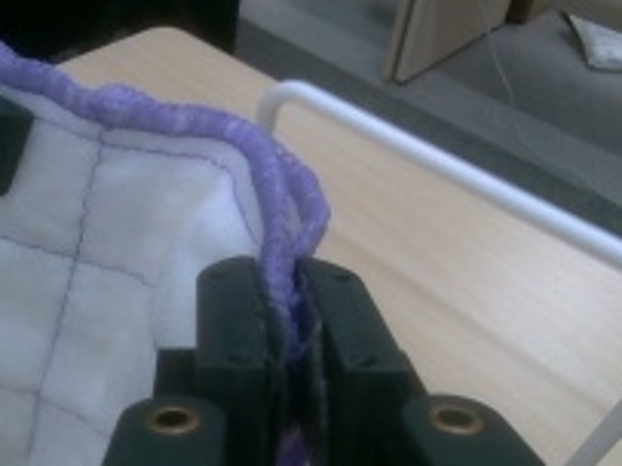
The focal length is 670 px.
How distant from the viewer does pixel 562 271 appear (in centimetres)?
48.0

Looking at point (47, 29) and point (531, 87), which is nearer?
point (47, 29)

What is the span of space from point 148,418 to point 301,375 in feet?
0.098

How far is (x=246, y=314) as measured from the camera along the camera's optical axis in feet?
0.281

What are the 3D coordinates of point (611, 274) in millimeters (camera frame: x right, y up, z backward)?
(200, -29, -485)

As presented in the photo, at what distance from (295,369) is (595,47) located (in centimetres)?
220.7

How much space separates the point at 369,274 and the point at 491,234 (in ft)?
0.340

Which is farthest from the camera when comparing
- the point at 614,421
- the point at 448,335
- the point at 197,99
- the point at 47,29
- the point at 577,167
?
the point at 577,167

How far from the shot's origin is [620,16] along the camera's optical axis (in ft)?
4.938

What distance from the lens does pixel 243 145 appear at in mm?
114

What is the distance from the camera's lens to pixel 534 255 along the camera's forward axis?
488mm

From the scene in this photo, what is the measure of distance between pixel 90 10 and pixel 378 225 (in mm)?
1212

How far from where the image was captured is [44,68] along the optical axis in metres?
0.121

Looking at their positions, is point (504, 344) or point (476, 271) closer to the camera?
point (504, 344)

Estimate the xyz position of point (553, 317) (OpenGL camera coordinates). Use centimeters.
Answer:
(15.1, -5.4, -44.8)

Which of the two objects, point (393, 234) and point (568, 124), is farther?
point (568, 124)

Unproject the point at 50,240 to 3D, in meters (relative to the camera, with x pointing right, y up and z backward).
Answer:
(-0.051, -0.001, -0.124)

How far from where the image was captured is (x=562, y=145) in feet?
5.751

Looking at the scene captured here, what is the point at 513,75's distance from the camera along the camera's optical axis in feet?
6.474

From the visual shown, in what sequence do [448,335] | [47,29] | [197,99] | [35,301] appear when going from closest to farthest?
1. [35,301]
2. [448,335]
3. [197,99]
4. [47,29]

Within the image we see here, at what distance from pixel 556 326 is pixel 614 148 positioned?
146.9 cm

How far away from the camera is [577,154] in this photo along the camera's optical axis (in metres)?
1.732

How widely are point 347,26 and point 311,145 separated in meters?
1.637
